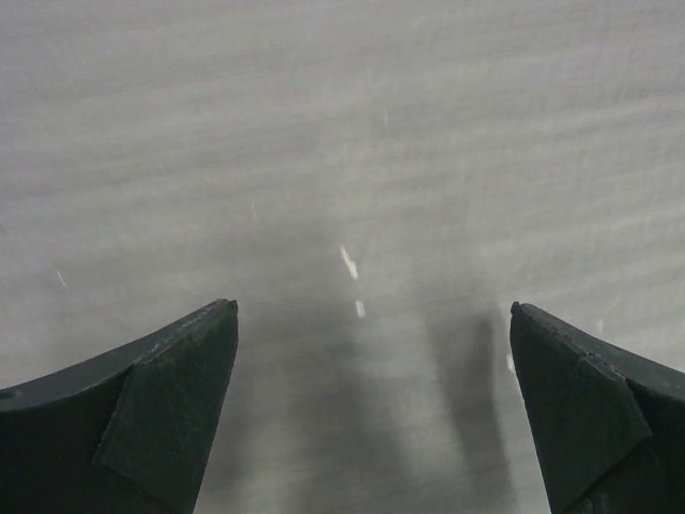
farther one between point (526, 148) and point (318, 402) = point (526, 148)
point (345, 84) camera depth (meters) = 0.195
point (26, 361) distance from viewpoint (meters) = 0.163
point (4, 132) distance from viewpoint (meters) = 0.191
Euclidean distance point (4, 132) to point (345, 84) (meters) = 0.135
point (228, 38) camera distance (meters) = 0.204
point (318, 402) to point (26, 361) straight line (meters) = 0.099
